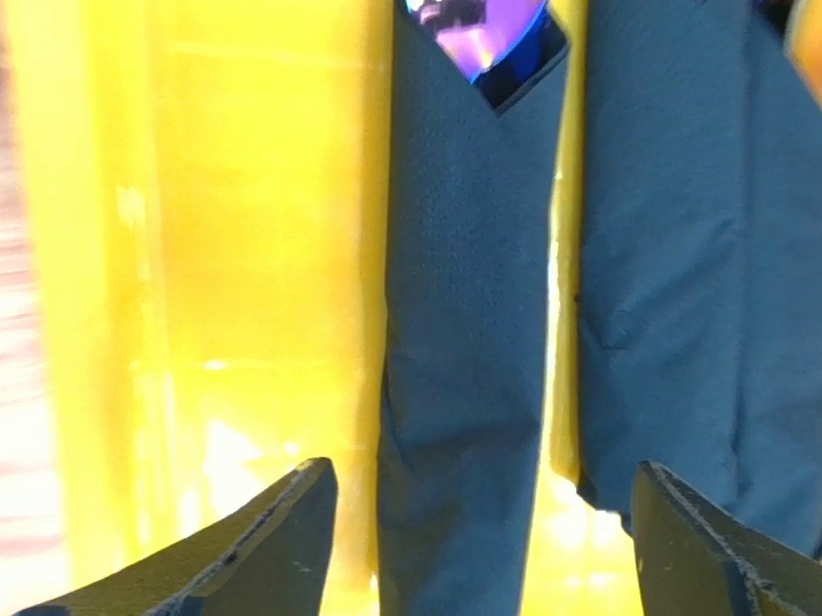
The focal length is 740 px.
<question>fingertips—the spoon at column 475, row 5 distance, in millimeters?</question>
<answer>roughly 118 millimeters</answer>
